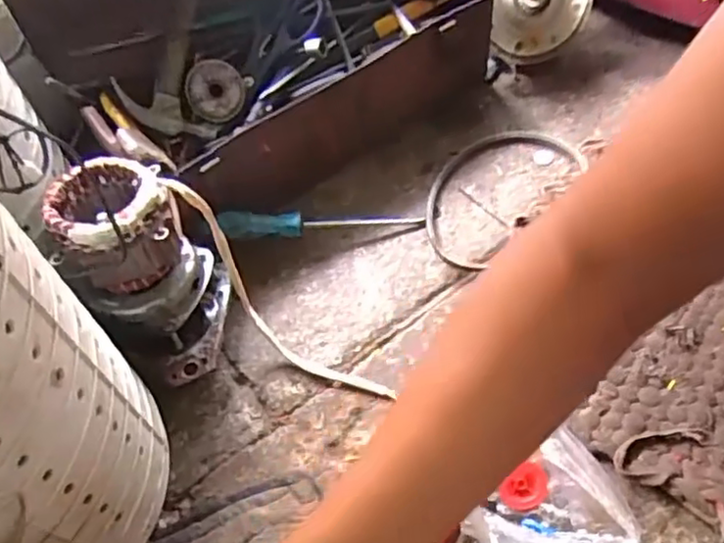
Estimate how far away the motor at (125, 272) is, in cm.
61.6
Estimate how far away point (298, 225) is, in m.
0.702
